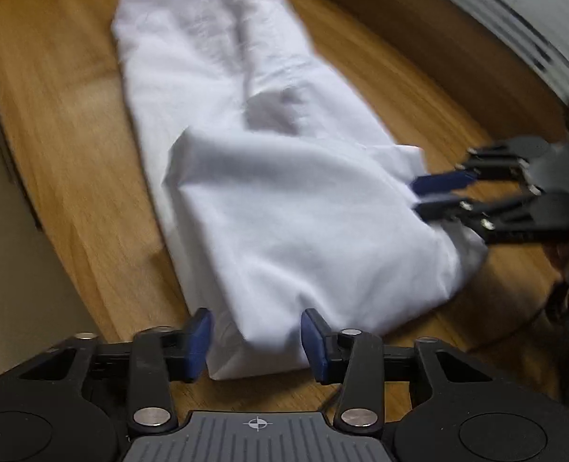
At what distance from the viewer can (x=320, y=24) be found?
446 mm

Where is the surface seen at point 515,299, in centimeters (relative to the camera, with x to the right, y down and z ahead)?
(23.0, 6.8, 29.1)

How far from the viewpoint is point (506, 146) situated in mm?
226

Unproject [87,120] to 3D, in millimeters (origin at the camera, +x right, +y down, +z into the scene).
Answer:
(-147, -83, 227)

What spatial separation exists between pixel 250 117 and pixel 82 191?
13.2 cm

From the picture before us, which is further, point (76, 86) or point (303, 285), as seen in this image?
point (76, 86)

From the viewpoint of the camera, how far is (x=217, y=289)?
13.9cm

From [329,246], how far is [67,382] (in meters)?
0.122

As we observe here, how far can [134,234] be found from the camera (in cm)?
19.7

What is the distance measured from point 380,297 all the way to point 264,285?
0.217 feet

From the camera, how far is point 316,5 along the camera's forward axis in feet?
1.611

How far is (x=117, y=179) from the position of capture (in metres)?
0.211

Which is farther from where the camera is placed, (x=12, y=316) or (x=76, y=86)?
(x=12, y=316)

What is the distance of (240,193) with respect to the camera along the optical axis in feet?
0.502

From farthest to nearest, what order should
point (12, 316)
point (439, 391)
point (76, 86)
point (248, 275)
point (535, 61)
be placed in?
point (12, 316) → point (535, 61) → point (76, 86) → point (248, 275) → point (439, 391)

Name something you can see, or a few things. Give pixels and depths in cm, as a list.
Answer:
- wooden table (63, 114): 22.3 cm
- white garment (262, 208): 15.5 cm

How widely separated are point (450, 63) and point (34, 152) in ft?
1.770

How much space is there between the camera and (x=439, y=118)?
1.358ft
